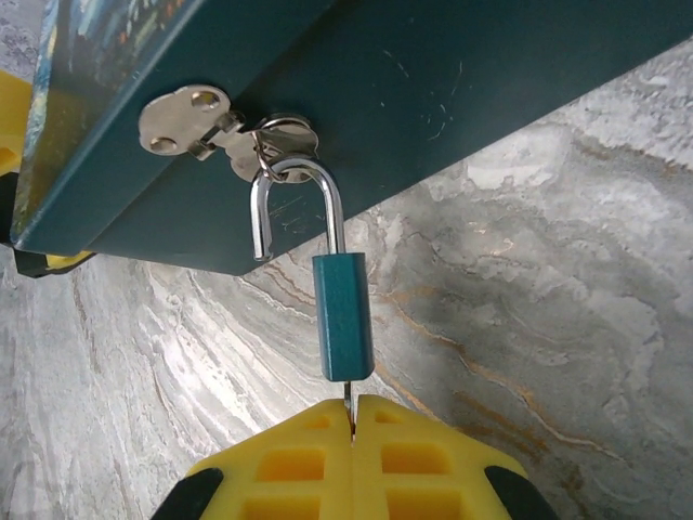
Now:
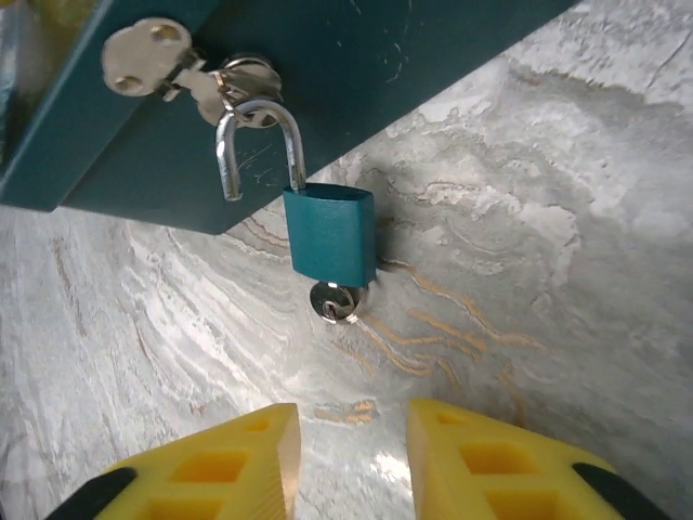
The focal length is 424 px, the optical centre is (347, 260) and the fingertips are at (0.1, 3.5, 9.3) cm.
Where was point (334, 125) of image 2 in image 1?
[368, 178]
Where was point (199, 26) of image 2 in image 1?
[240, 91]
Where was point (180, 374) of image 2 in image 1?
[198, 428]
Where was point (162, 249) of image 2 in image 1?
[183, 292]
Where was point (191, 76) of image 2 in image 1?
[227, 136]
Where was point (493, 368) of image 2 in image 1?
[557, 474]
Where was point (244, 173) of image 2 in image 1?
[273, 222]
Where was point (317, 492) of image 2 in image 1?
out of view
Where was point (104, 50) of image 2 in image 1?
[142, 114]
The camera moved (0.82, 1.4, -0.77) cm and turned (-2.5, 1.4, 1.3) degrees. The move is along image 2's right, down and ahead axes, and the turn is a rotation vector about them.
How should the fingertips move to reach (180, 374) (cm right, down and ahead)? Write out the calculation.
Same point in image 1: (198, 428)
Lens distortion: small
Corrected for the turn = (198, 428) rotated by (2.5, -1.4, -1.3) degrees = (192, 412)
Parallax in y = 412 - 374 = 38 px
Pixels from centre = 412 - 260 = 152 px
Depth = (focal length * move down - pixels from centre * move ahead) / parallax = (424 * 1.4 - 152 * (-0.77)) / 38 = (593.6 - (-117.04)) / 38 = 710.64 / 38 = 18.7 cm
Right of the camera = (x - centre x) * depth / focal length = (180 - 347) * 18.7 / 424 = -7.4 cm
Down from the camera = (y - centre y) * depth / focal length = (374 - 260) * 18.7 / 424 = 5.0 cm
Offset = (right, down, depth) - fingertips = (-7.4, 5.0, 18.7) - (0.1, 3.5, 9.3) = (-7.5, 1.5, 9.4) cm
Is that point where the fingertips would close? no
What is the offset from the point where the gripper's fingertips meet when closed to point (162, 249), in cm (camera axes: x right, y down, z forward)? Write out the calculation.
Same point in image 1: (183, 292)
Lens distortion: small
Corrected for the turn = (183, 292) rotated by (2.5, -1.4, -1.3) degrees = (172, 278)
Parallax in y = 278 - 249 = 29 px
Pixels from centre = 278 - 260 = 18 px
Depth = (focal length * move down - pixels from centre * move ahead) / parallax = (424 * 1.4 - 18 * (-0.77)) / 29 = (593.6 - (-13.86)) / 29 = 607.46 / 29 = 20.9 cm
Right of the camera = (x - centre x) * depth / focal length = (162 - 347) * 20.9 / 424 = -9.1 cm
Down from the camera = (y - centre y) * depth / focal length = (249 - 260) * 20.9 / 424 = -0.5 cm
Offset = (right, down, depth) - fingertips = (-9.1, -0.5, 20.9) - (0.1, 3.5, 9.3) = (-9.2, -4.0, 11.6) cm
Is that point where the fingertips would close? no
